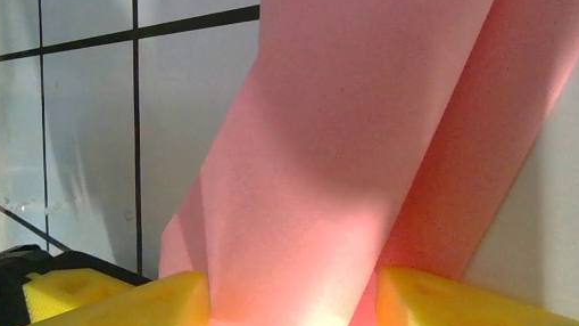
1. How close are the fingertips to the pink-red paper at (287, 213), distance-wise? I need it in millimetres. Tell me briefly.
That's about 16 millimeters.
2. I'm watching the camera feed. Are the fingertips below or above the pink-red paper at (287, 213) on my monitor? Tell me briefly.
The fingertips appear below the pink-red paper at (287, 213) in the image.
